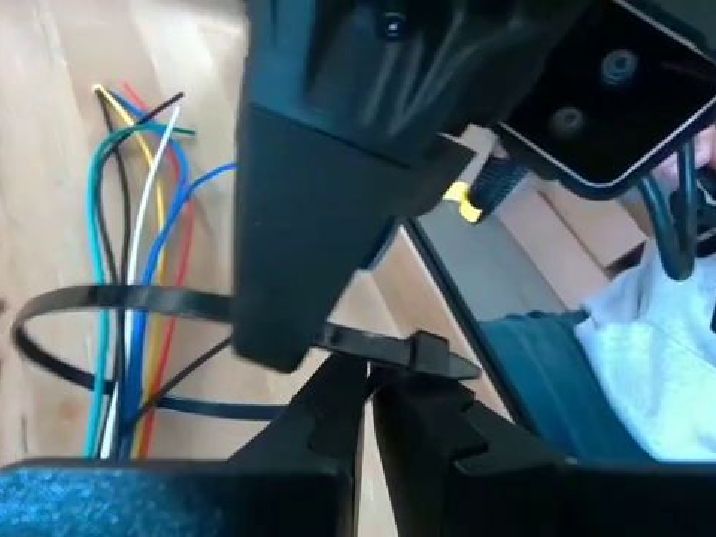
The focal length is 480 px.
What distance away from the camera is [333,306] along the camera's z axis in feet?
0.251

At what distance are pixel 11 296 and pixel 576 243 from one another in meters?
2.511

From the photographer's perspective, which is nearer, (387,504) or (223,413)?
(223,413)

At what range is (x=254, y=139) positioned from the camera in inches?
2.96

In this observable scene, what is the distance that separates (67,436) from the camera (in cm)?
13.6

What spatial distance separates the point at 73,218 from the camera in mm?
179

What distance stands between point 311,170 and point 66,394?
0.120 m

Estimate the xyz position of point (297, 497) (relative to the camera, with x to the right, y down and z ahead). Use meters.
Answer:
(-0.004, 0.017, 0.034)

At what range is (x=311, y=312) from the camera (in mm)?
76

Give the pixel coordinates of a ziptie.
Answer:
(121, 305)

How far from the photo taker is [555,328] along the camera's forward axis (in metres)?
0.608

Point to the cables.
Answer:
(136, 224)

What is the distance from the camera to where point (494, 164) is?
16.7 centimetres

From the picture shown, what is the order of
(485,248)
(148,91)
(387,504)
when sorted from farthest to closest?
(485,248) > (148,91) > (387,504)

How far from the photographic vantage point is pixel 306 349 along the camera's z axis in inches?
2.97

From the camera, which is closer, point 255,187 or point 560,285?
point 255,187

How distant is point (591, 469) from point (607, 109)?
12.2 centimetres

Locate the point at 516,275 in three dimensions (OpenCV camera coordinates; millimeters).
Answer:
(732, 31, 2313)

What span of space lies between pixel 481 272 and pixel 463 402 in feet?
6.964
